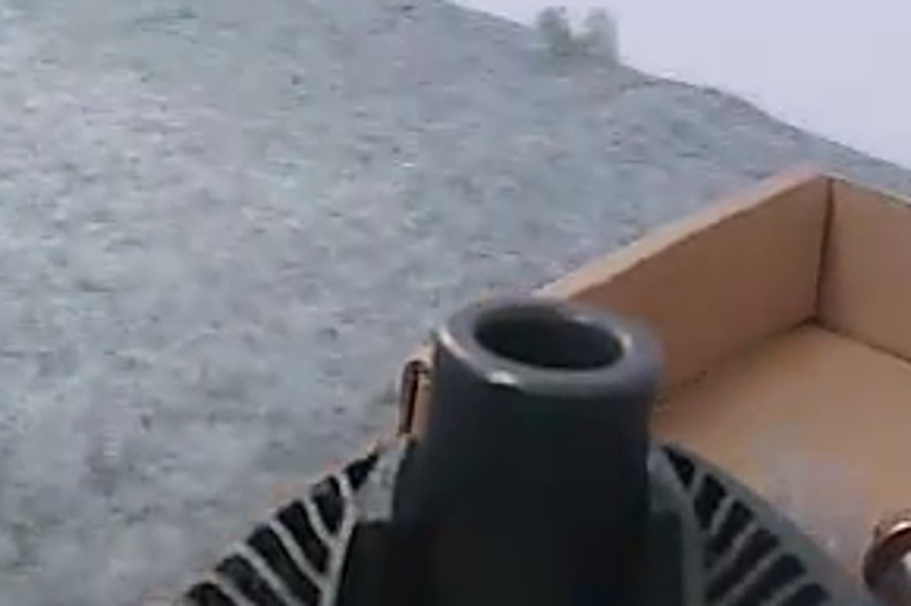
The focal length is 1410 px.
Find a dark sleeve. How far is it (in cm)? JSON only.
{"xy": [523, 412], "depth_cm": 10.7}
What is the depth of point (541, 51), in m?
0.525
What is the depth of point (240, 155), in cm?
40.1
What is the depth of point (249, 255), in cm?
34.9
